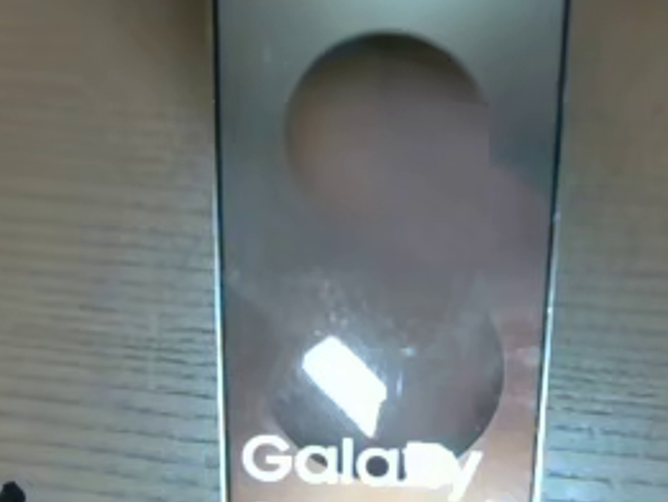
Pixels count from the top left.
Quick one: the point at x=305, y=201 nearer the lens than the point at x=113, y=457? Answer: yes
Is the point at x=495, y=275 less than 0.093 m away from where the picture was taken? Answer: no
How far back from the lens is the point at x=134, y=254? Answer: roughly 0.202 m
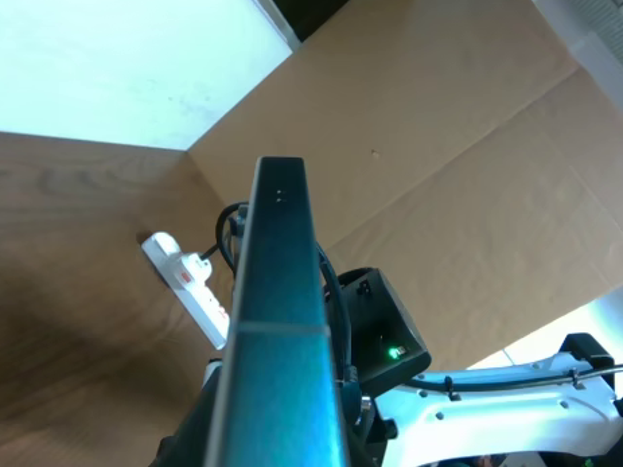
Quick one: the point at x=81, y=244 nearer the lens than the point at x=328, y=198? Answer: yes
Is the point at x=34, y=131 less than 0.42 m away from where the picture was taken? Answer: no
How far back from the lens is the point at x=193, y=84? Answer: roughly 0.800 m
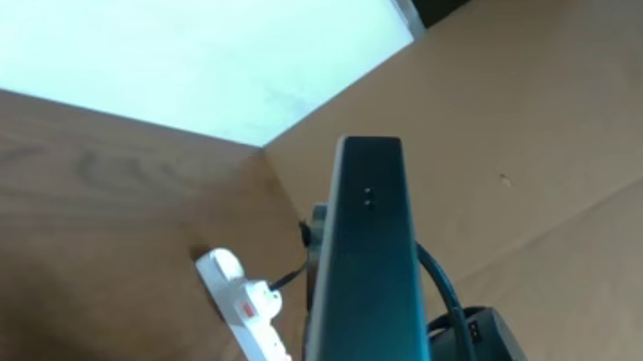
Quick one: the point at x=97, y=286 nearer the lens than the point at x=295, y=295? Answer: yes
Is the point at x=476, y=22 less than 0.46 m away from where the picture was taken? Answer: no
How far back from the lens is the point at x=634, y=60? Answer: roughly 0.920 m
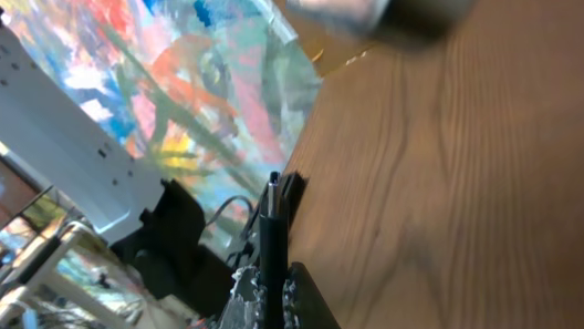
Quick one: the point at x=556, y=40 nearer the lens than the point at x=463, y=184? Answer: no
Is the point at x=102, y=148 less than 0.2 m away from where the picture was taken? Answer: no
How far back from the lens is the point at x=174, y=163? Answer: roughly 1.258 m
